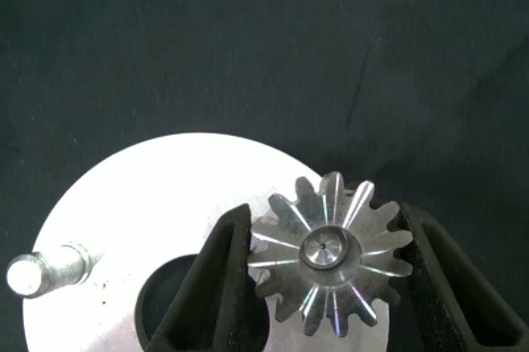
Q: Nearer to camera: the silver metal gear, or the bare short cylindrical peg?
A: silver metal gear
Q: Compute the norm of the vector from the flat white round disc near [122, 211] to the bare short cylindrical peg near [48, 270]. Measure in centimeters. Roughly is fine.
A: 3
Q: Please, the length of the bare short cylindrical peg? Measure in centimeters. Roughly is fine.
A: 3
Q: Tell me the distance from the camera to the flat white round disc. Measure in centimeters. Roughly is fine.
A: 15
